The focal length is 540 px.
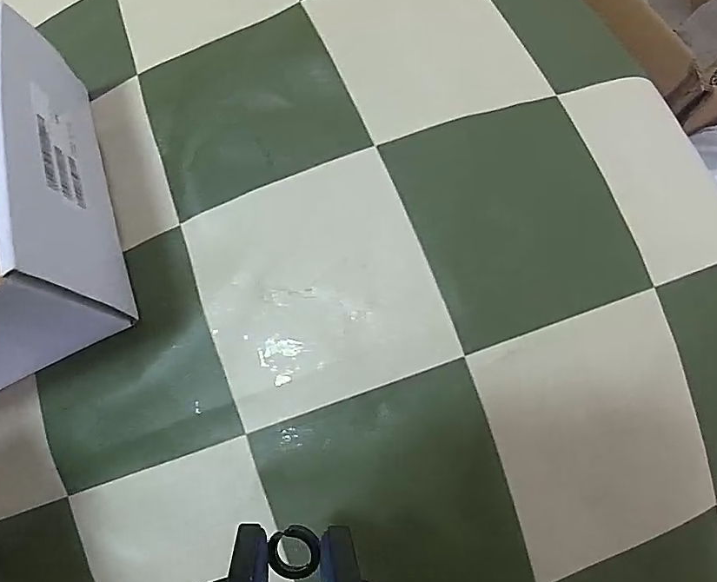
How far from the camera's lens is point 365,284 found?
0.177 meters

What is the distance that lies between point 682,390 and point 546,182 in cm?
8.6

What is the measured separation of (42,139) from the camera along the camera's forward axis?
148mm

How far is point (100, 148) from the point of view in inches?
7.91

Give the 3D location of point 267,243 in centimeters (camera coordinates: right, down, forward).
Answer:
(-3.1, -1.7, 18.4)

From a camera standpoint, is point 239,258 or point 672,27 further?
point 672,27

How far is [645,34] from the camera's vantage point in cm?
50.1

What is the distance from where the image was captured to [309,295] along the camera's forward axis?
17.8 cm

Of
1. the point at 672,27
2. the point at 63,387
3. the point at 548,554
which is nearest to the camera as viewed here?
the point at 548,554

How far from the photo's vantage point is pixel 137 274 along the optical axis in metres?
0.185

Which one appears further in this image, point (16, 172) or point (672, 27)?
point (672, 27)

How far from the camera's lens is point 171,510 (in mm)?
163

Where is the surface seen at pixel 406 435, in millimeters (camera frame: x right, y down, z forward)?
(16, 45, 164)

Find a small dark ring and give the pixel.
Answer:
(295, 551)

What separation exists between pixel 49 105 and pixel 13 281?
0.083 metres

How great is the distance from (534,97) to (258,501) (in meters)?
0.179

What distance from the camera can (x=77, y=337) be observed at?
0.544ft
